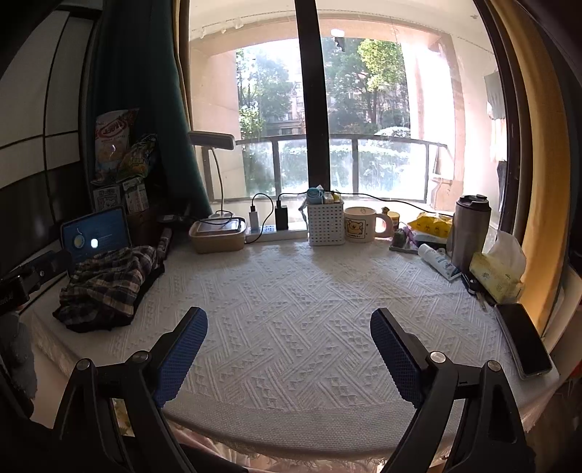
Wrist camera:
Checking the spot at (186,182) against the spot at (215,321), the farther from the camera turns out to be the spot at (186,182).
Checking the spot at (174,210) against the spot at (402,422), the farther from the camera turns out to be the spot at (174,210).
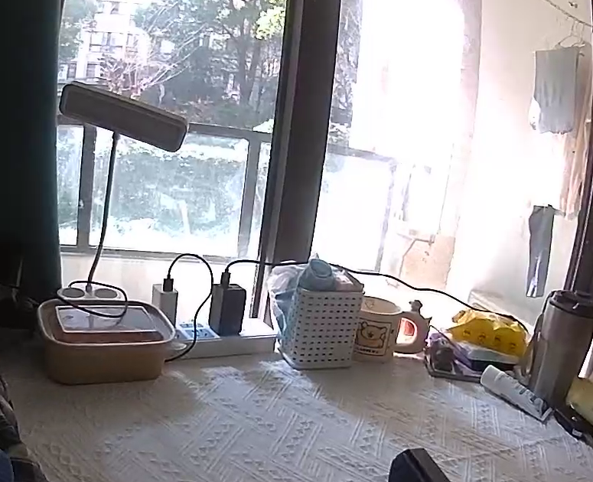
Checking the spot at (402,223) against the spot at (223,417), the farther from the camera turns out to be the spot at (402,223).
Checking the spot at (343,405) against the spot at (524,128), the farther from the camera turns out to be the spot at (524,128).
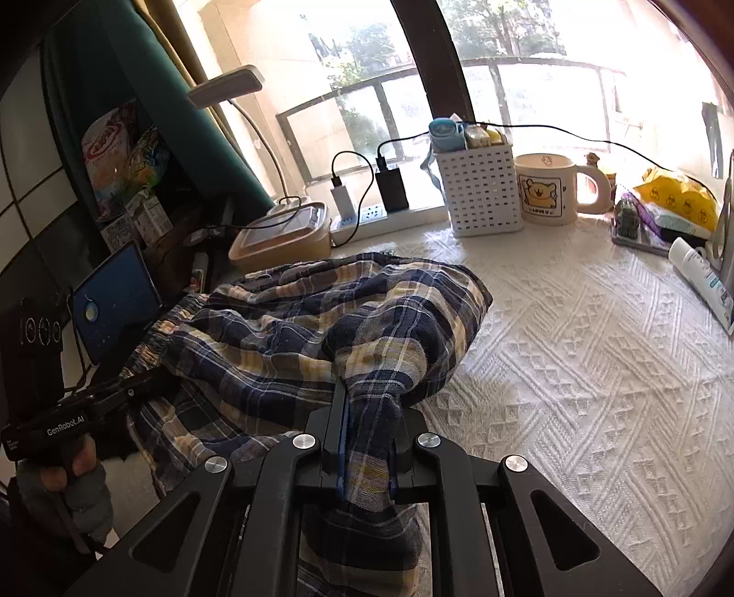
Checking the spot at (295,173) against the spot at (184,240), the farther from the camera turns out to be the spot at (295,173).
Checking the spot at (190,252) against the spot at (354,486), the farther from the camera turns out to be the spot at (190,252).
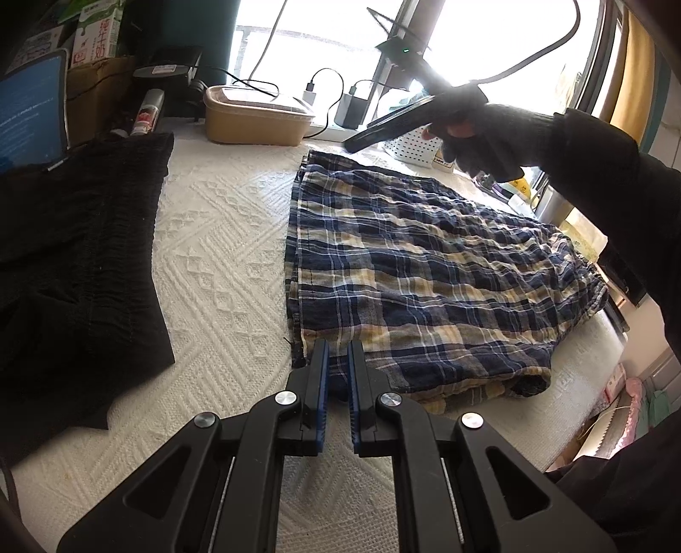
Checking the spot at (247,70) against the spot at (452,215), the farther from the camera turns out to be the spot at (247,70).
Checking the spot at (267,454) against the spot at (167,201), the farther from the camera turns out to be the spot at (167,201).
